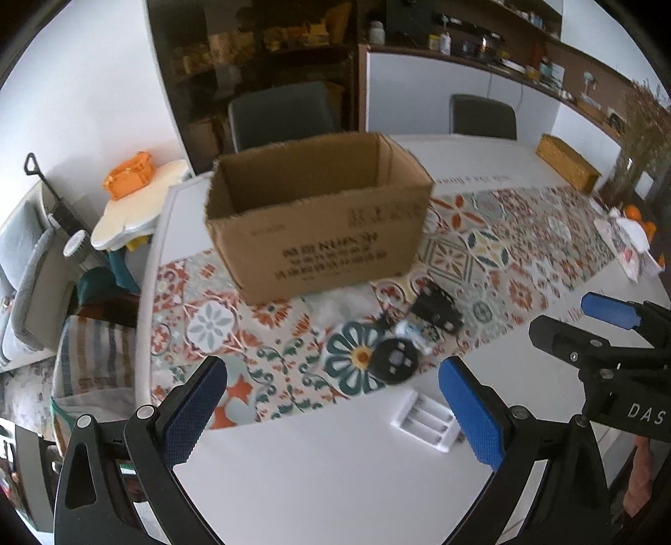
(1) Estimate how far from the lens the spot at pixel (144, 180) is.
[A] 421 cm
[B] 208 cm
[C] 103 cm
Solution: [C]
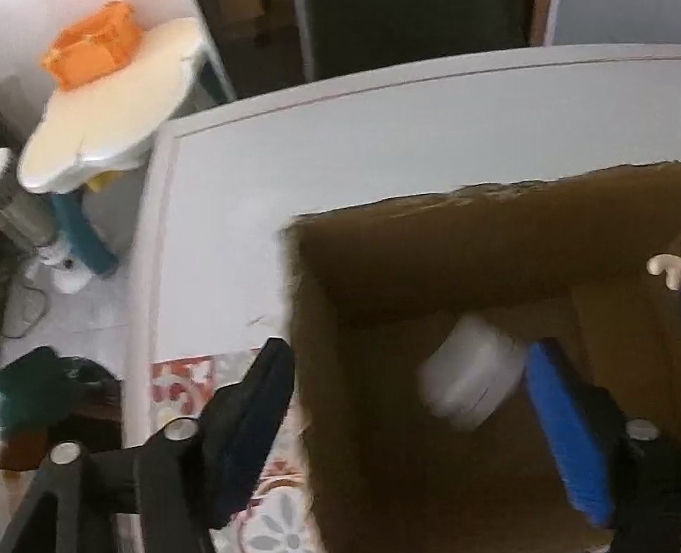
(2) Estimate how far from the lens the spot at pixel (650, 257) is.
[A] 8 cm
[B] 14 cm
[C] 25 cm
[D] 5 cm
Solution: [C]
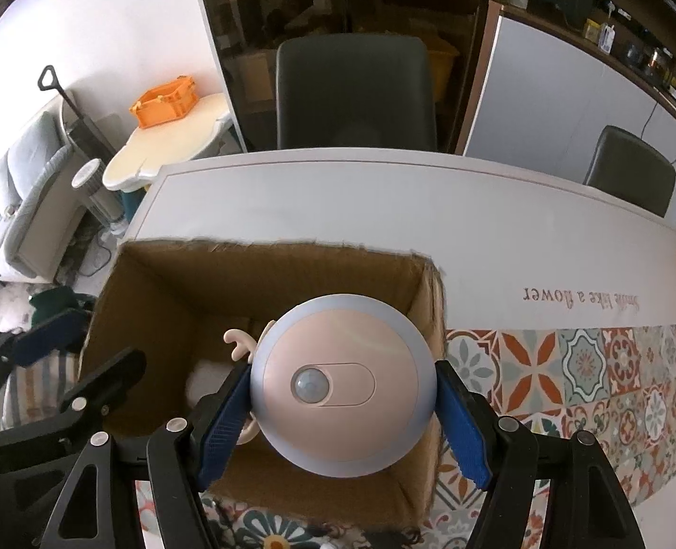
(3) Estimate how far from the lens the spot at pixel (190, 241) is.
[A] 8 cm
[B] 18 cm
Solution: [B]
